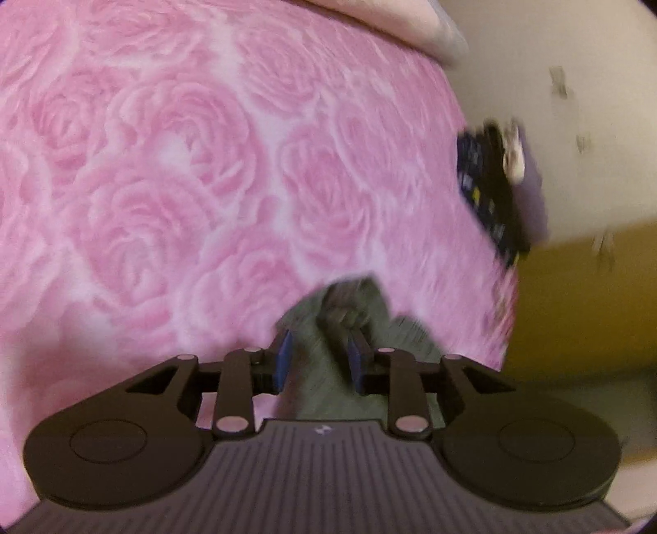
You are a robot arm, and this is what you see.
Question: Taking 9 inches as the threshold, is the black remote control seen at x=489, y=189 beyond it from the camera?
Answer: Yes.

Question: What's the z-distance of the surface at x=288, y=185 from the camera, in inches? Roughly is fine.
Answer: It's roughly 10 inches from the lens.

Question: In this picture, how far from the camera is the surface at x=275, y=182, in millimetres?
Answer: The camera is 244 millimetres from the surface at x=275, y=182.

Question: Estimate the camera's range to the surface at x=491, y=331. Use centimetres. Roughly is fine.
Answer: The camera is 56 centimetres from the surface at x=491, y=331.

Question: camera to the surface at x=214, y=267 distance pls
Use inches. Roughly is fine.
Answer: Approximately 8 inches.

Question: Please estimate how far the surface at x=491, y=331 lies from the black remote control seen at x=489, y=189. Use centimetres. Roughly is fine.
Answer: 30 centimetres or so.

